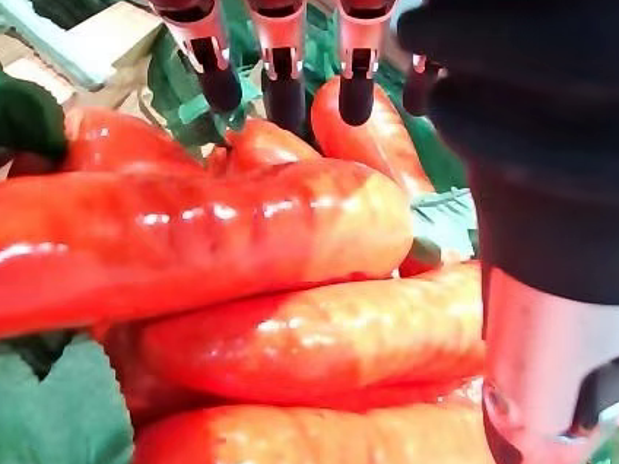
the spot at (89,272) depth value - 96 millimetres.
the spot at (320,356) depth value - 107 millimetres.
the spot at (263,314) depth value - 108 millimetres.
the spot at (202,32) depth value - 126 millimetres.
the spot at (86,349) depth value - 105 millimetres.
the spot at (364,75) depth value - 155 millimetres.
